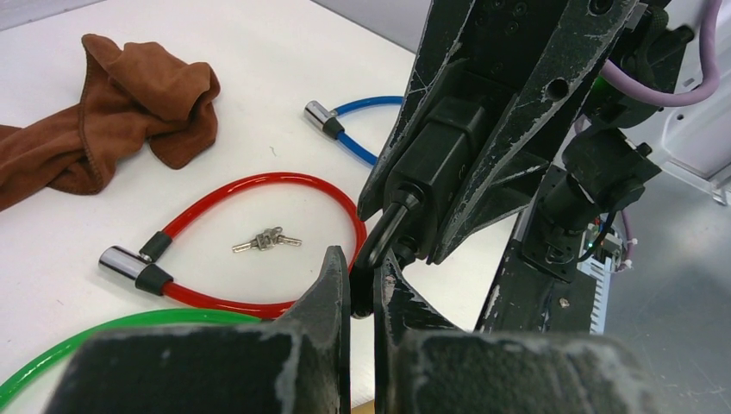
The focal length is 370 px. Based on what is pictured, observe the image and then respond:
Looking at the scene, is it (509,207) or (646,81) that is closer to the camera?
(509,207)

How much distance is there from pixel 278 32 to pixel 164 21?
17.6 centimetres

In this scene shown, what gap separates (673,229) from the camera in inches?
21.72

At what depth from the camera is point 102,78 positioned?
415mm

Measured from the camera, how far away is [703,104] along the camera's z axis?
35.6cm

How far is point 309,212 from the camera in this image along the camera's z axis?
0.424 metres

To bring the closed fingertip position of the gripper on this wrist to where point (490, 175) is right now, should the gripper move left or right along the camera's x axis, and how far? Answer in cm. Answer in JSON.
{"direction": "right", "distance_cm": 4.8}

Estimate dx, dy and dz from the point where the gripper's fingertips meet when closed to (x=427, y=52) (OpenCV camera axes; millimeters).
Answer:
(27, -87, 13)

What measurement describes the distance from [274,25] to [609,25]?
2.029 feet

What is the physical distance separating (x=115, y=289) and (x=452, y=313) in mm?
322

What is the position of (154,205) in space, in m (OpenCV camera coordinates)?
(-0.225, -0.003, 0.385)

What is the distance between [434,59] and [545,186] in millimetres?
422

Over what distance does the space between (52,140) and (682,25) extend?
21.38 inches

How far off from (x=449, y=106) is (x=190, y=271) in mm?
305

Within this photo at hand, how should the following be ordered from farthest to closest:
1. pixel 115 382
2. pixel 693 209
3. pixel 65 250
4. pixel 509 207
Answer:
pixel 693 209 → pixel 65 250 → pixel 509 207 → pixel 115 382

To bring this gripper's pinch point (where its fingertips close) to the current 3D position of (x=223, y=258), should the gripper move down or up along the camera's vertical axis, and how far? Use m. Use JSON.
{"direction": "down", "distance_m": 0.031}

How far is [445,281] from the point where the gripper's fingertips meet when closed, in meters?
0.282

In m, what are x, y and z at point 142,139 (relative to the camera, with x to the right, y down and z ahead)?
(-0.254, -0.077, 0.410)

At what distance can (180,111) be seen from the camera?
404mm

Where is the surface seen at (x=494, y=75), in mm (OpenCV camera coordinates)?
(58, -63, 176)

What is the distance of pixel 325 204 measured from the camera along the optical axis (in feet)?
1.429

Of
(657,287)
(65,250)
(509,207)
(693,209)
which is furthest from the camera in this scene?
(693,209)

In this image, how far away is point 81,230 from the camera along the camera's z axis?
353 mm

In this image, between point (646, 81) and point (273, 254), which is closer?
point (646, 81)

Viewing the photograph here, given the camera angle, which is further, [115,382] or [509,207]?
[509,207]

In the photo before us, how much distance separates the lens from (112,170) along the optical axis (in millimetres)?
384

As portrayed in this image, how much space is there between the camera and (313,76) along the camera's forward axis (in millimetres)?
577
